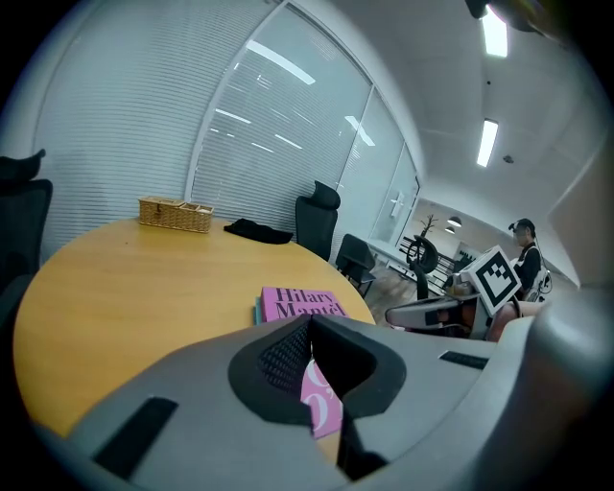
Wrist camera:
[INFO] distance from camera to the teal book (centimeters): 26
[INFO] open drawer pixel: No open drawer in view.
